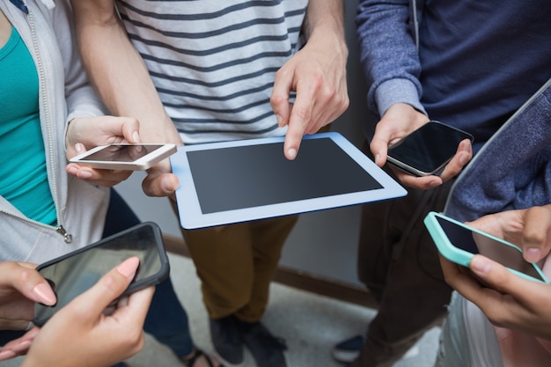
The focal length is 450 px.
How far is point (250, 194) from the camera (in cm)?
46.2
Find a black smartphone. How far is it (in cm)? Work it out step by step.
Location: (101, 262)
Edge pixels: (34, 308), (161, 243)
Apparent size = sqrt((161 - 34)^2 + (308 - 243)^2) = 143 px
Actual size ≈ 13.4 cm
Depth = focal length * actual size / apparent size = 450 * 13.4 / 143 = 42.2 cm
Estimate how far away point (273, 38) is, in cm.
54.6
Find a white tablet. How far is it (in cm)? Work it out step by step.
Location: (274, 179)
Edge pixels: (180, 185), (393, 179)
Apparent size = sqrt((393 - 180)^2 + (185 - 179)^2) = 213 px
Actual size ≈ 22.8 cm
Depth = focal length * actual size / apparent size = 450 * 22.8 / 213 = 48.2 cm
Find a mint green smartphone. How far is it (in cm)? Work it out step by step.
Location: (477, 243)
Edge pixels: (424, 223), (548, 281)
Apparent size = sqrt((548 - 424)^2 + (281 - 223)^2) = 137 px
Actual size ≈ 12.0 cm
Depth = focal length * actual size / apparent size = 450 * 12.0 / 137 = 39.4 cm
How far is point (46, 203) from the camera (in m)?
0.497
